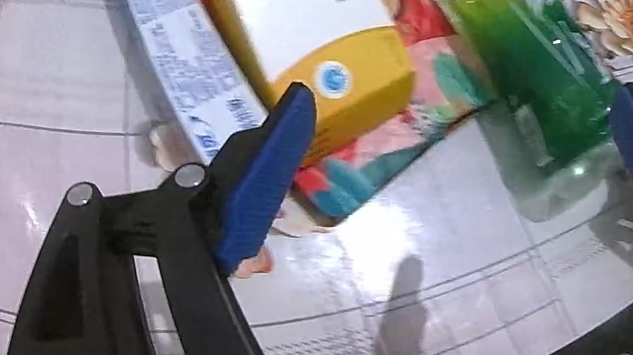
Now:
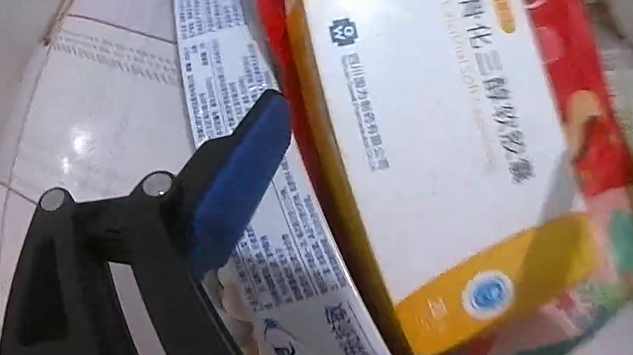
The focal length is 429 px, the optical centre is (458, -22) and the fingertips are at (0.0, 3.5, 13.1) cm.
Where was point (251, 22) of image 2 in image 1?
out of view
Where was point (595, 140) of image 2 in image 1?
[410, 2]
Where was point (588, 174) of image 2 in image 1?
[410, 26]
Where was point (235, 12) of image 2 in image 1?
out of view
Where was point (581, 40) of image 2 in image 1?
out of view
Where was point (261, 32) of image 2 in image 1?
out of view
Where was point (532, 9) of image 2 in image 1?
out of view
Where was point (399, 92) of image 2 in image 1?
out of view
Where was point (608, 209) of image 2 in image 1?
[432, 51]
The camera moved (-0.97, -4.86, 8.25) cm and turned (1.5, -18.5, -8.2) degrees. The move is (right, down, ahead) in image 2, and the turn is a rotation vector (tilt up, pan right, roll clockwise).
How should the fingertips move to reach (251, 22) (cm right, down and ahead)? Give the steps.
In image 1: out of view, so can't triangulate
Depth ≈ 14.0 cm
Right of the camera ≈ -7.4 cm
Down from the camera ≈ 1.6 cm
From the fingertips = (right, down, depth) - fingertips = (-7.4, 1.6, 14.0) - (0.0, 3.5, 13.1) = (-7.4, -1.9, 0.9) cm
Is that point where the fingertips would close? no
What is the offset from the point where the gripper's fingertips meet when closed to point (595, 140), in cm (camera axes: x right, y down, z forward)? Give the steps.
In image 1: (410, 2)
Lens distortion: too large to triangulate
Depth ≈ 17.3 cm
Right of the camera ≈ 6.0 cm
Down from the camera ≈ 7.2 cm
From the fingertips = (right, down, depth) - fingertips = (6.0, 7.2, 17.3) - (0.0, 3.5, 13.1) = (6.0, 3.7, 4.2) cm
Is that point where the fingertips would close? no
